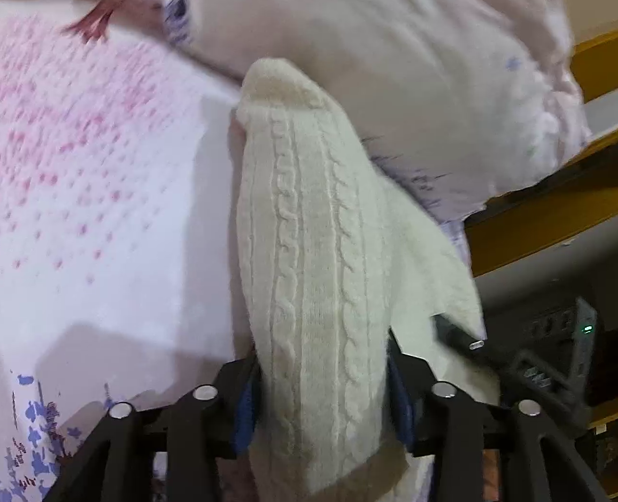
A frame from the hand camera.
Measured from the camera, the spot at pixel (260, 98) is 157mm away.
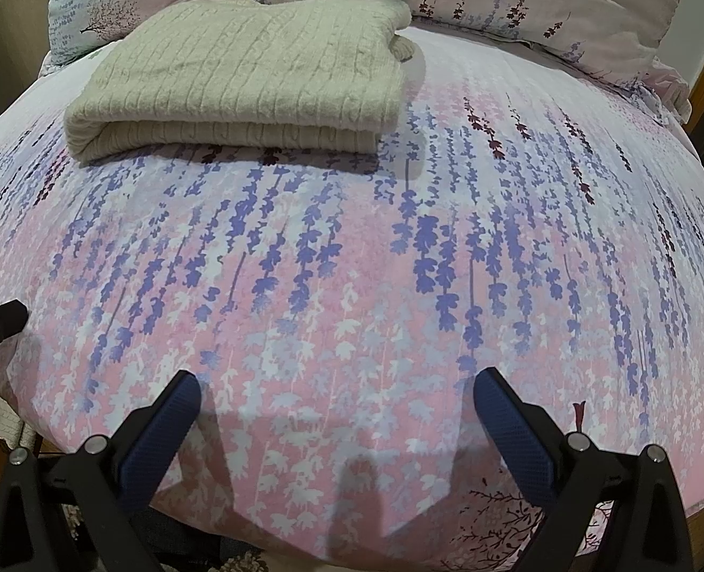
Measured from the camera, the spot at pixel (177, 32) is 145mm away.
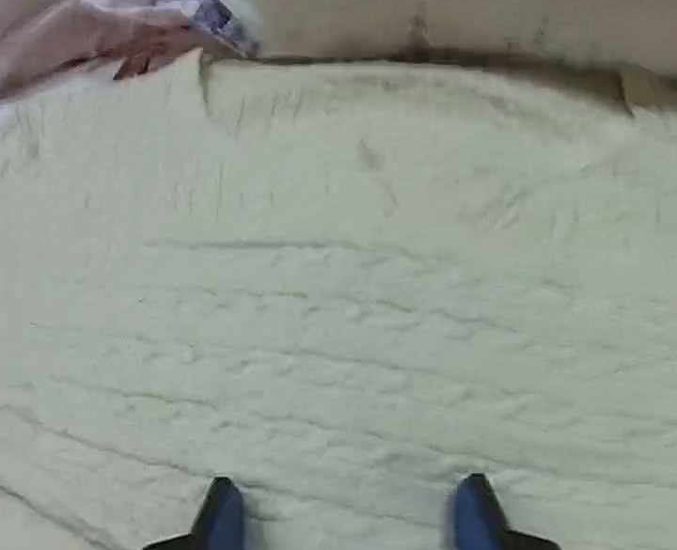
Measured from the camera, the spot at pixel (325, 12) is 215mm away.
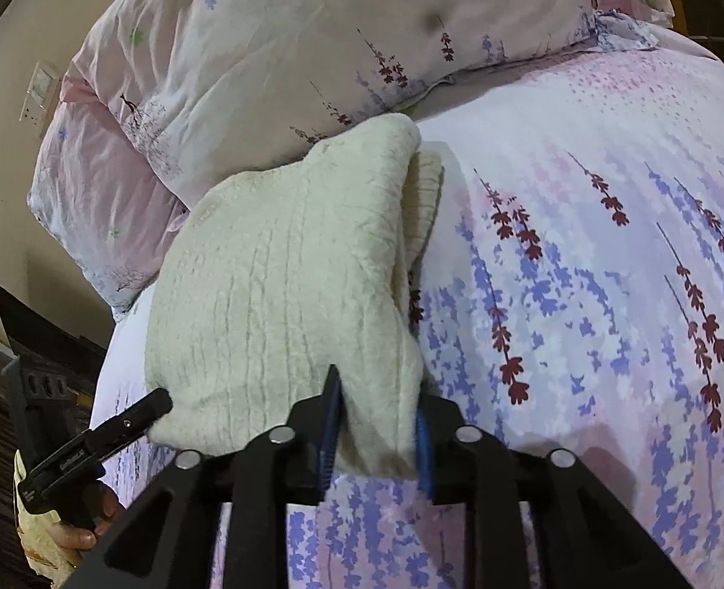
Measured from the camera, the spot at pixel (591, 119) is 143mm away.
